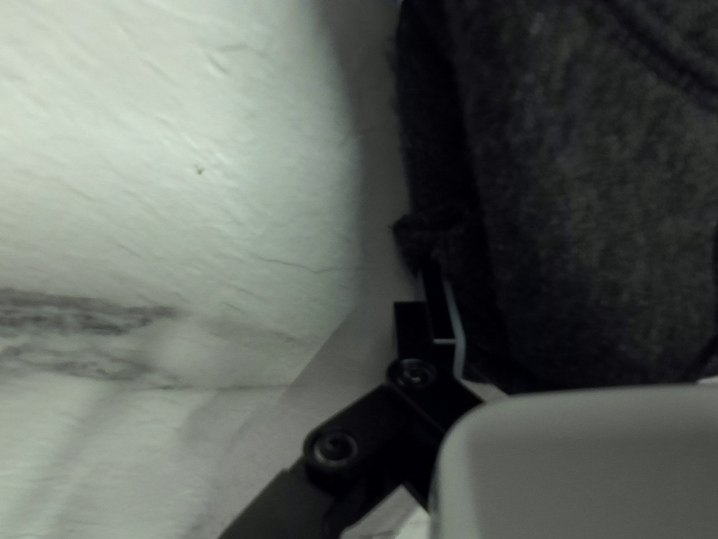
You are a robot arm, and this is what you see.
1. Which object lies further away from the lens, point (183, 458) or the sweatshirt at pixel (593, 189)?
Point (183, 458) is further.
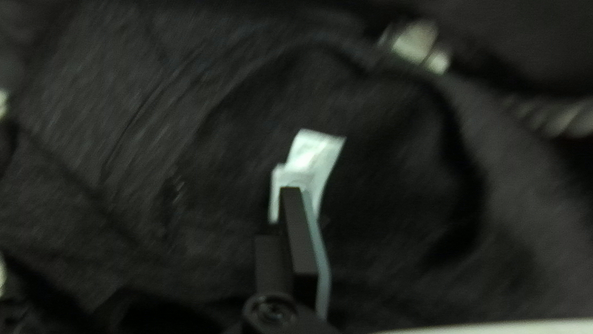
2. Which object lies further away from the lens, point (428, 35) or the sweatshirt at pixel (112, 112)?
Point (428, 35) is further.
